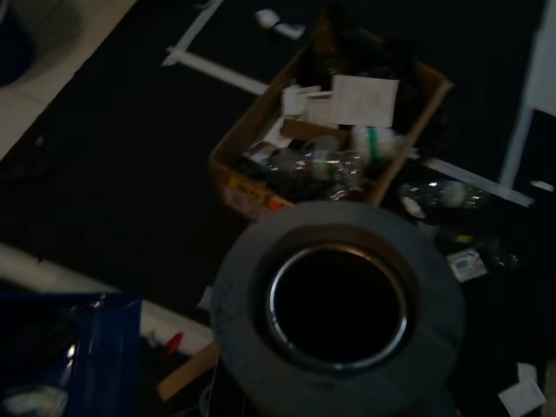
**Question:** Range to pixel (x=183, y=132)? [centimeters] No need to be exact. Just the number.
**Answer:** 74

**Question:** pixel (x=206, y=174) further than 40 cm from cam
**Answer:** Yes.

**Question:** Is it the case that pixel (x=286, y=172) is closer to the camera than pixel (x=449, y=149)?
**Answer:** Yes.

